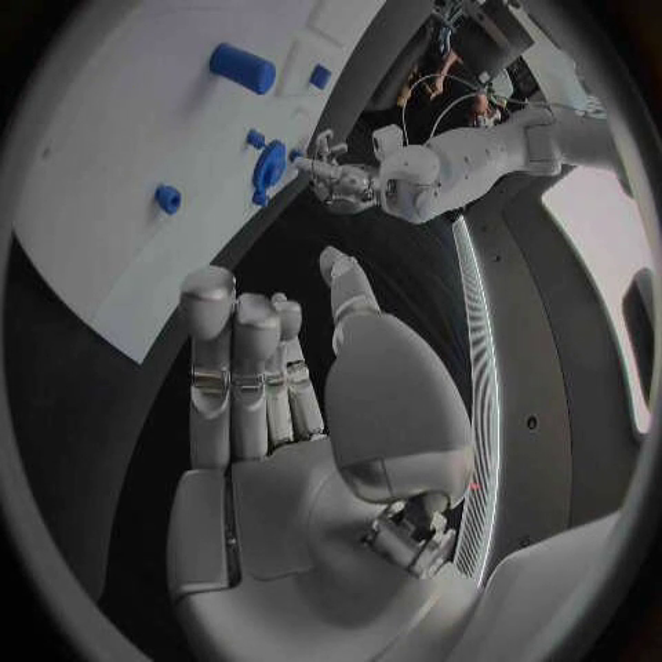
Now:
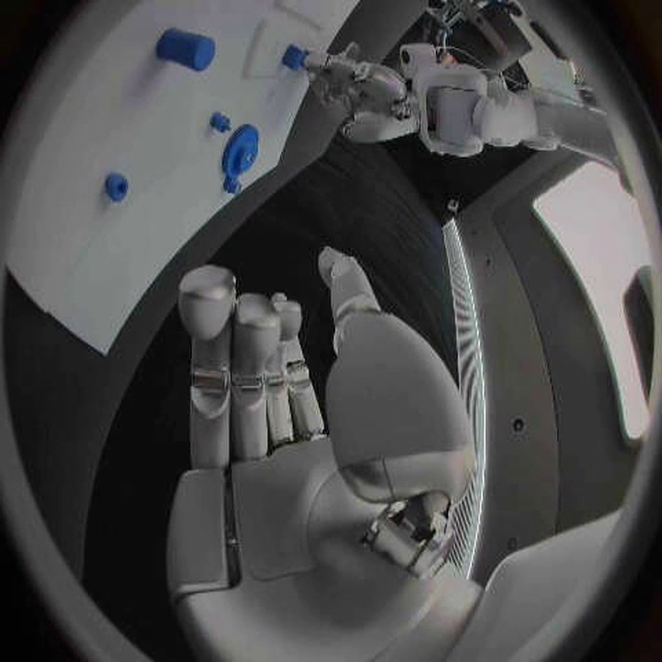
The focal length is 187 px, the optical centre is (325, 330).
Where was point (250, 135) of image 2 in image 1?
[279, 151]
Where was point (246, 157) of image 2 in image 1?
[275, 172]
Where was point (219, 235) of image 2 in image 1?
[244, 245]
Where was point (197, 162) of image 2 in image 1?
[233, 177]
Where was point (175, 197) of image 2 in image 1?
[212, 212]
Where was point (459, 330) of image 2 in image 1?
[472, 329]
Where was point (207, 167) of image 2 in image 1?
[241, 182]
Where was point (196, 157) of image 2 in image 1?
[232, 173]
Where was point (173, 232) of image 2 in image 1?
[207, 245]
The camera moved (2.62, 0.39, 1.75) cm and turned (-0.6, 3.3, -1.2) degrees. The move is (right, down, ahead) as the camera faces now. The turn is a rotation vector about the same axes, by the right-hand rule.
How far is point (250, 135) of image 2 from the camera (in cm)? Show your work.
In image 1: (279, 151)
Lens distortion: too large to triangulate
Depth by eye ≈ 16.7 cm
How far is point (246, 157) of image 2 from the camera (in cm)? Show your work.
In image 1: (275, 172)
Lens distortion: too large to triangulate
Depth by eye ≈ 18.1 cm
